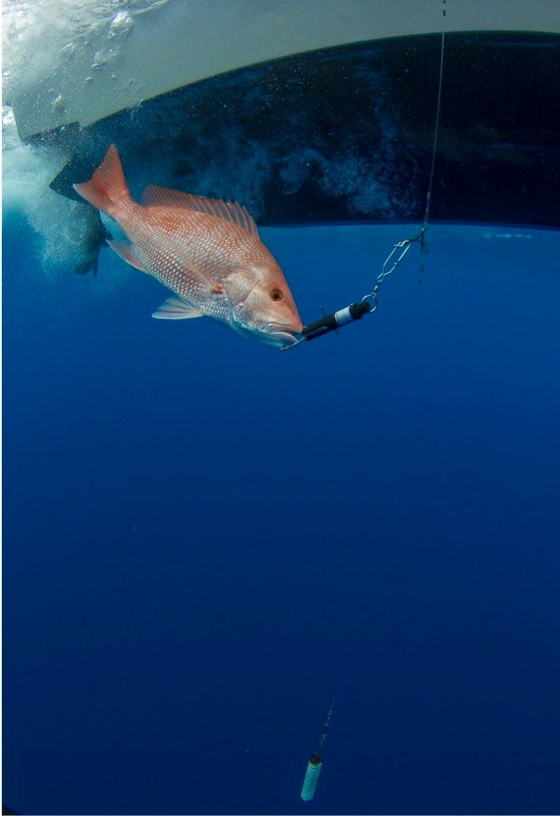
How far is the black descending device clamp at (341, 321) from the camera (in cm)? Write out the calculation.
Endpoints: (302, 336), (372, 304)
Real size ≈ 33.3 cm
Size in pixels = √((372 - 302)² + (336 - 304)²) = 77 px
Focal length ≈ 510 px
Distance = focal length × real size / size in pixels = 510 × 33.3 / 77 = 220.6 cm
